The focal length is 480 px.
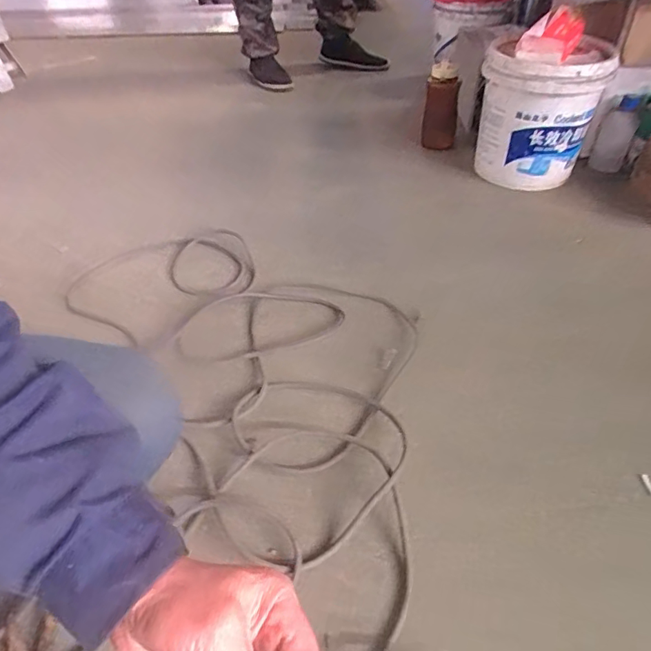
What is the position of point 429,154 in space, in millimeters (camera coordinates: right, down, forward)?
(293, -479, 1343)

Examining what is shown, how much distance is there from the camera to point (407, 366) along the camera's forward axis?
74.5cm

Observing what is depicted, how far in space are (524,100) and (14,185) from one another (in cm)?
164.0

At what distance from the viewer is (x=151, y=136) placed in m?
1.594

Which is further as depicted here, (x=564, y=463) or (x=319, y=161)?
(x=319, y=161)

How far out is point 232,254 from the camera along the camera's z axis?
993 millimetres

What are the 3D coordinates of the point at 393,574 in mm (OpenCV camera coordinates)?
(74, 272, 523)

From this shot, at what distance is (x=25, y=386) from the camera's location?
0.297m

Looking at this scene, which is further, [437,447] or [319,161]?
[319,161]

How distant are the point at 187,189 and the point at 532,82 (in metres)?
0.983

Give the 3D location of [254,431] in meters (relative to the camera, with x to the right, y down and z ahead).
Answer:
(-0.099, 0.146, 0.661)

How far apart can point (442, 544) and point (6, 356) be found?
0.486m

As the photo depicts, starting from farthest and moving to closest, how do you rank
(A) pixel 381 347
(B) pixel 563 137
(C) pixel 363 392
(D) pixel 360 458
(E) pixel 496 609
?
(B) pixel 563 137 > (A) pixel 381 347 > (C) pixel 363 392 > (D) pixel 360 458 > (E) pixel 496 609

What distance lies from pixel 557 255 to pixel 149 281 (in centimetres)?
84.9

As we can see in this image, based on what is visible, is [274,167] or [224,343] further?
[274,167]

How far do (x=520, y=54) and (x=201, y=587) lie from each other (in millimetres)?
1242

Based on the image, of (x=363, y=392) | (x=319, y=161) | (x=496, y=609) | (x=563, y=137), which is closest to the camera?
(x=496, y=609)

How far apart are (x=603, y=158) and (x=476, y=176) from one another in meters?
0.379

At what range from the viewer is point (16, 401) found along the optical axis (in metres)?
0.287

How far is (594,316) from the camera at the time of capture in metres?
0.840

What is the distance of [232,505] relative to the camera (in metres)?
0.573

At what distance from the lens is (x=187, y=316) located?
0.868 metres

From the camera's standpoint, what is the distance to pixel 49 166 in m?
1.662
